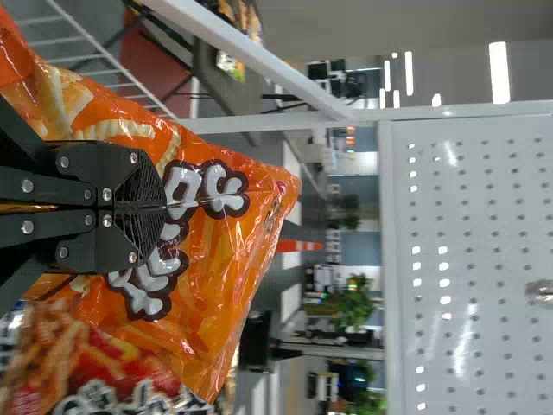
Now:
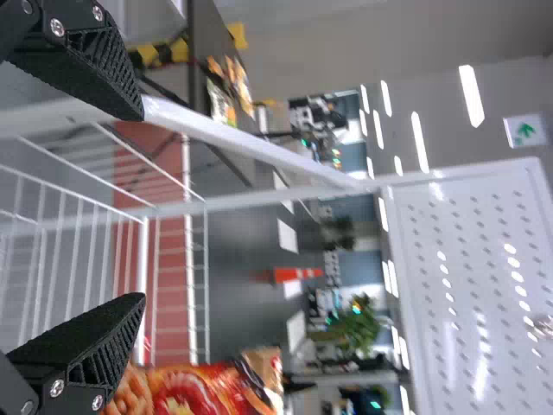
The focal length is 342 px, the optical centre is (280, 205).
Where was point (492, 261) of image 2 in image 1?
[495, 215]
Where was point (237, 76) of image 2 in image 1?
[249, 24]
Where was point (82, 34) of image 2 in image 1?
on the gripper
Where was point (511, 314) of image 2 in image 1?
[509, 275]
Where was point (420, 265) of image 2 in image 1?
[412, 213]
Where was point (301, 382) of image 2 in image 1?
[288, 349]
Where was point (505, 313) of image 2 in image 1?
[502, 274]
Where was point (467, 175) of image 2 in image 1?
[480, 115]
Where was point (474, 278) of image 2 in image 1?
[473, 233]
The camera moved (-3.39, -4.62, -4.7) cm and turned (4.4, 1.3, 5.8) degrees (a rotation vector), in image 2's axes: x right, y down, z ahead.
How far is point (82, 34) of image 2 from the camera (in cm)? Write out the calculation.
Match in image 1: it moves with the camera, so can't triangulate
Depth by eye ~ 10.0 cm
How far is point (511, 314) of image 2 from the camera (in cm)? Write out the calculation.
Match in image 1: (509, 275)
Lens distortion: small
Corrected for the turn = (509, 275) rotated by (-4.4, -1.3, -5.8) degrees = (509, 278)
Shift in y = 278 - 314 = -36 px
Pixels from centre = 278 - 205 = 73 px
Depth = (focal length * move down - pixels from centre * move ahead) / shift = (342 * (-4.62) - 73 * (-4.7)) / (-36) = (-1580.04 - (-343.1)) / (-36) = -1236.94 / (-36) = 34.4 cm
